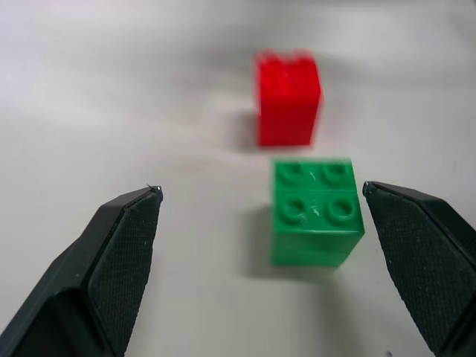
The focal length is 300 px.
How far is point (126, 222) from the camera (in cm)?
7.2
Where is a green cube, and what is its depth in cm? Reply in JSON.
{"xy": [317, 223], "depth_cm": 9.9}
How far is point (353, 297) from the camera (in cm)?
11.3
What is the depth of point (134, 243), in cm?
7.6
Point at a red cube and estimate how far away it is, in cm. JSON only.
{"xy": [290, 94], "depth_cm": 13.2}
